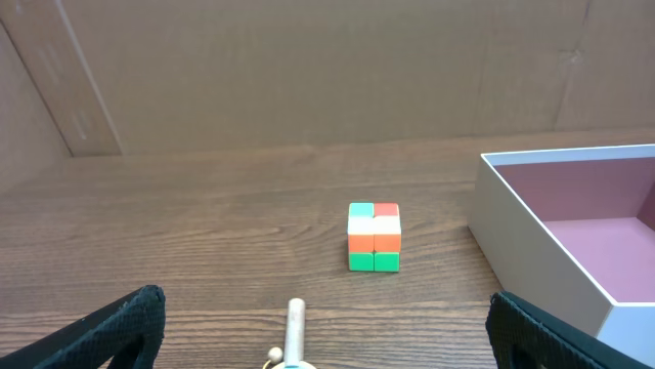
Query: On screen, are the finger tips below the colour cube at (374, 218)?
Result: Yes.
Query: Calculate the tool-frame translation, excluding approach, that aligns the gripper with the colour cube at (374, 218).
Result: You'd move 0.04 m right and 0.10 m down.
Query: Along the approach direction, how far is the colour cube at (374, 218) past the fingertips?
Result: Approximately 0.20 m.
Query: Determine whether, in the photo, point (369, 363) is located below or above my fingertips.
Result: In the photo, point (369, 363) is below the fingertips.
